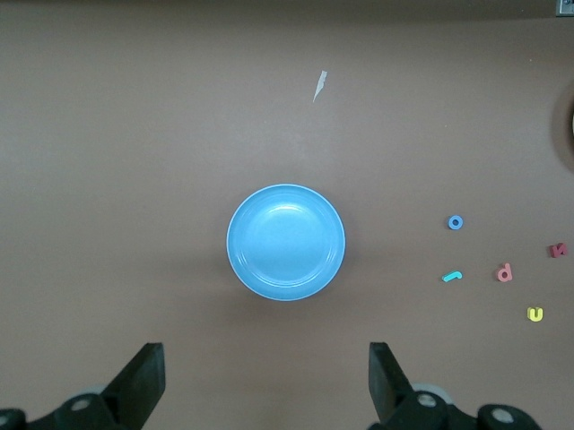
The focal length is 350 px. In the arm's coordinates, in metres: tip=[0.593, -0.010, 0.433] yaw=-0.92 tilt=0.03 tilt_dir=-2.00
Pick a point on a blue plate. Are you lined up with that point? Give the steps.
Blue plate: pixel (285, 233)
Where the gripper would land: (279, 225)
Error right in the picture ≈ 0.009 m
Error up in the picture ≈ -0.014 m
Picture right, in the arm's axes = (cos(yaw), sin(yaw)) = (cos(-0.92), sin(-0.92)) = (0.606, -0.796)
Picture up, in the arm's axes = (-sin(yaw), cos(yaw)) = (0.796, 0.606)
Move = error right × picture right + error up × picture up = 0.009 × (0.606, -0.796) + (-0.014) × (0.796, 0.606) = (-0.006, -0.016) m
Target = tip + move = (0.593, -0.010) + (-0.006, -0.016) = (0.587, -0.026) m
Length of the move = √((-0.006)² + (-0.016)²) = 0.017 m
Lined up (within 0.02 m)? 0.017 < 0.02, so yes
